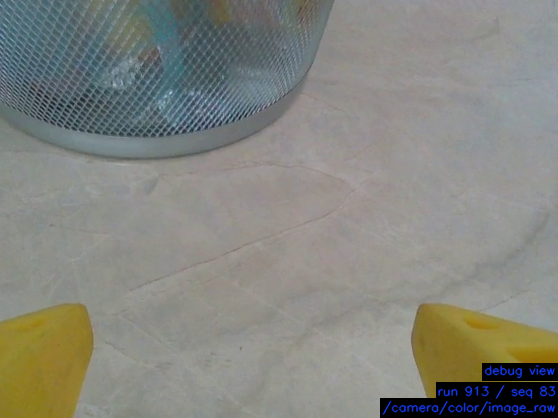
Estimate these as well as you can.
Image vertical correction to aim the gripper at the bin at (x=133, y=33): up
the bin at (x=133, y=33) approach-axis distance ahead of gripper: 0.092 meters
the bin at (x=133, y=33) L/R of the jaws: left
